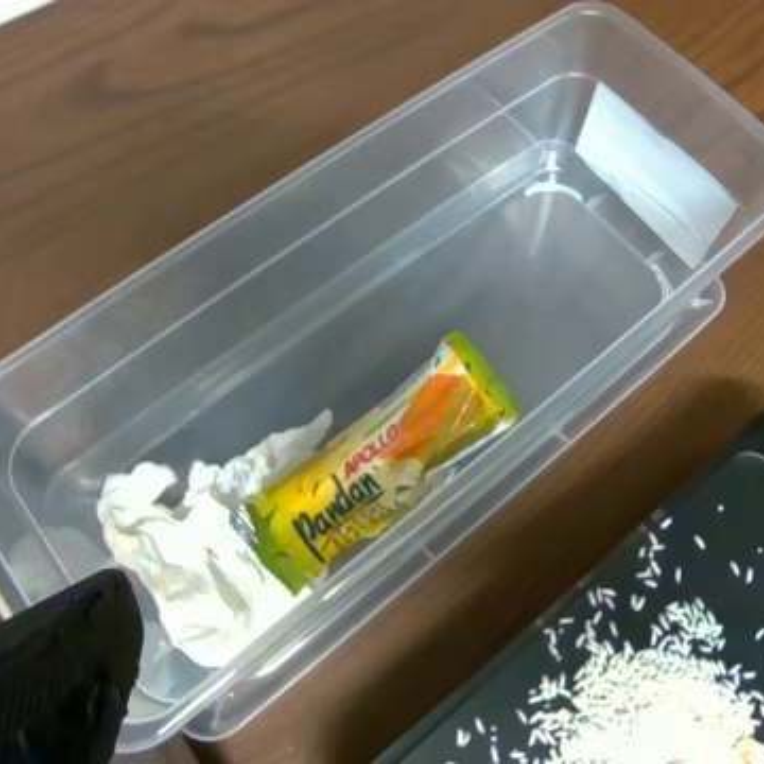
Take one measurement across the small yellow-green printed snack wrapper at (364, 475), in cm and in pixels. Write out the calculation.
Physical span: about 13.1 cm
Edges: (262, 559), (492, 371)
Apparent span = sqrt((492 - 262)^2 + (559 - 371)^2) = 297 px
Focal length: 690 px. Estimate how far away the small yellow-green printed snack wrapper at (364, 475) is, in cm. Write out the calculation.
Depth = focal length * physical span / apparent span = 690 * 13.1 / 297 = 30.4 cm
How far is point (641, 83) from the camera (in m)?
0.310
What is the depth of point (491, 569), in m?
0.310
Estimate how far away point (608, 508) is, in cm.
32.5
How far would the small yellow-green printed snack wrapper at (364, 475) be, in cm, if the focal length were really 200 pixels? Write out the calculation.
Depth = focal length * physical span / apparent span = 200 * 13.1 / 297 = 8.8 cm
